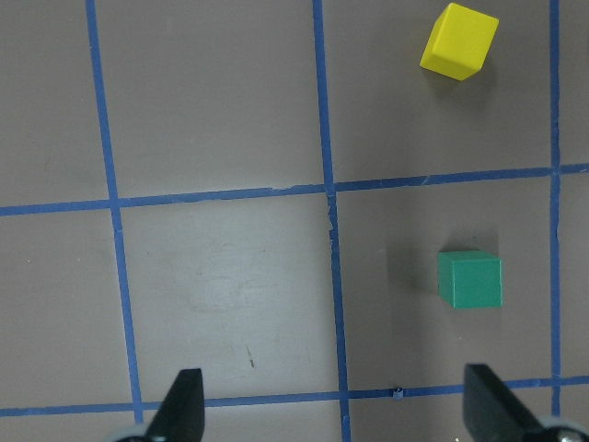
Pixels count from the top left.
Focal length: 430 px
Query: Has the spot at pixel (226, 127) got more than 80cm of space between it and the camera? Yes or no?
Result: no
Query: Let me check the distance from the spot at pixel (43, 336) to the spot at pixel (101, 220). Answer in centimeters.
Result: about 16.1cm
Query: depth check: the spot at pixel (43, 336) vs the spot at pixel (574, 49), which is farther
Result: the spot at pixel (43, 336)
Query: I want to know how far the spot at pixel (369, 66) is from the camera. Answer in centimeters.
Result: about 44.6cm
Query: Is the spot at pixel (533, 80) less than 30cm out from the lens? Yes or no?
Result: no
Query: So how far away from us is the spot at pixel (101, 220) in this picture? Answer in centimeters.
Result: about 48.0cm
Query: In three-dimensional space, how far apart are the spot at pixel (369, 66) and the spot at pixel (574, 49)? Answer in centimeters.
Result: about 20.8cm
